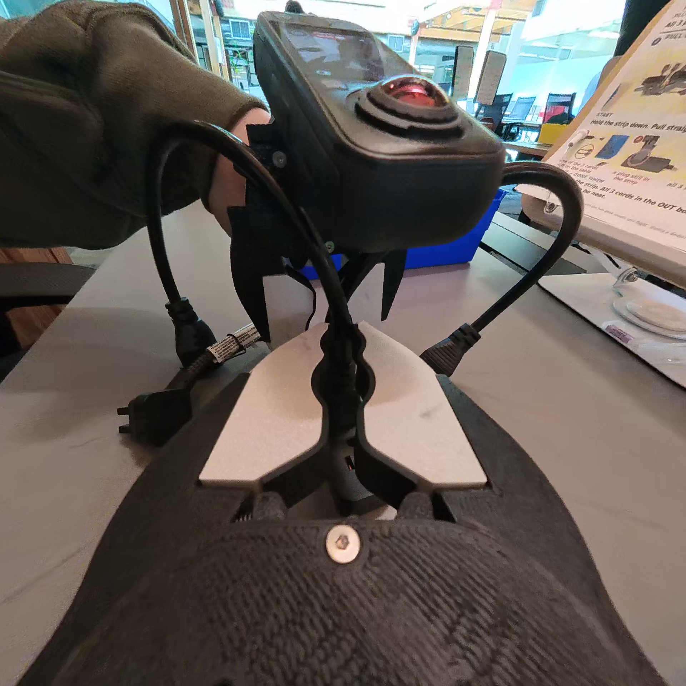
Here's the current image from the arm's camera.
Find the depth of the instruction sheet seen at (638,148). [millimeters] Return JSON.
Answer: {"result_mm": 271}
Find the depth of the spot at pixel (644,644). [millimeters] Return JSON.
Answer: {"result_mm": 133}
Find the depth of the grey table seen at (556,427). [millimeters] Return JSON.
Answer: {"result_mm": 223}
Find the depth of the flat plug seen at (155,412). [millimeters] Return JSON.
Answer: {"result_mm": 189}
Find the depth of the ribbed connector seen at (447,352). [millimeters] Return JSON.
Answer: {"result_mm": 222}
